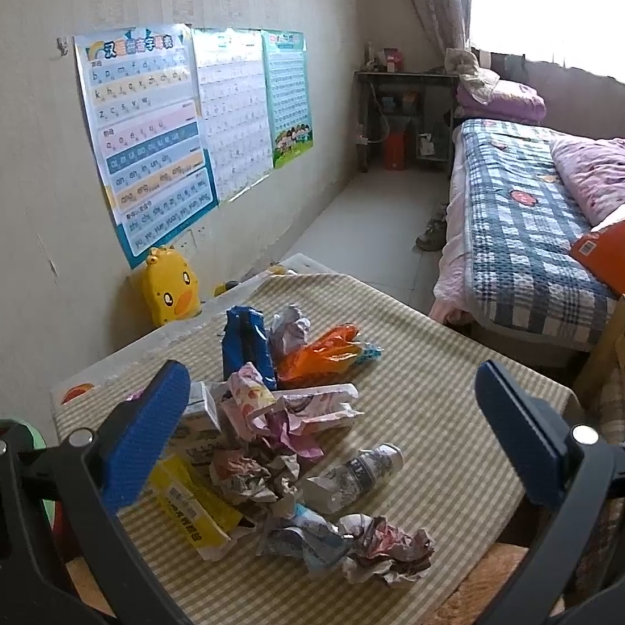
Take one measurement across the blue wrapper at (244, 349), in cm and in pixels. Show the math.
Physical size: about 5.6 cm
Opposite edges: (221, 352), (269, 347)
Size in pixels = sqrt((269 - 221)^2 + (352 - 347)^2) = 48 px
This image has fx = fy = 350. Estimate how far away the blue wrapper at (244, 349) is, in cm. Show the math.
Depth = focal length * physical size / size in pixels = 350 * 5.6 / 48 = 40.8 cm
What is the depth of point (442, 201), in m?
1.97
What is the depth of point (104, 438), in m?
0.07
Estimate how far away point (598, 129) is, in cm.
191.5
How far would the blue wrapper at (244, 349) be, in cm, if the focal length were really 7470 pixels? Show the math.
Depth = focal length * physical size / size in pixels = 7470 * 5.6 / 48 = 871.5 cm
